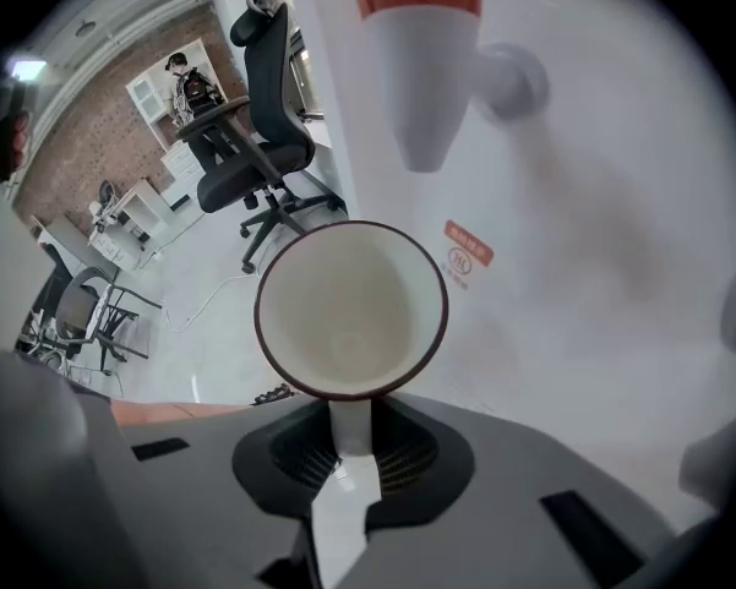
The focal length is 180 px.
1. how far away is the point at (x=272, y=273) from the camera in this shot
The depth is 8.7 centimeters.
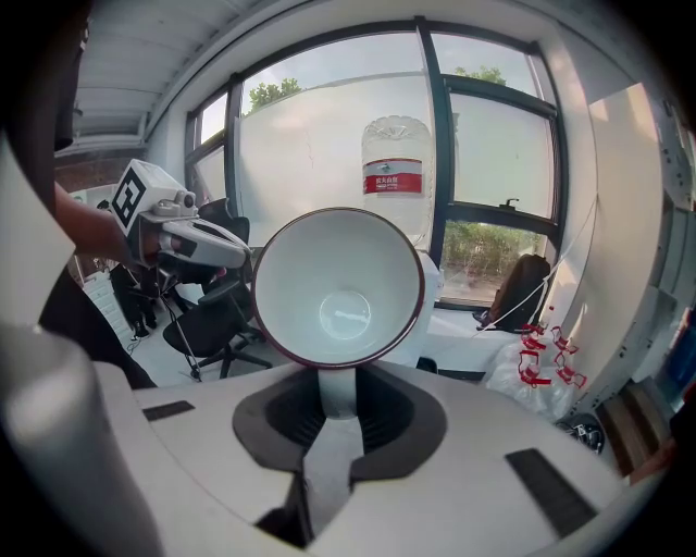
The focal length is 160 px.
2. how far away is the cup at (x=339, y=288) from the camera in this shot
The depth is 10.5 centimeters.
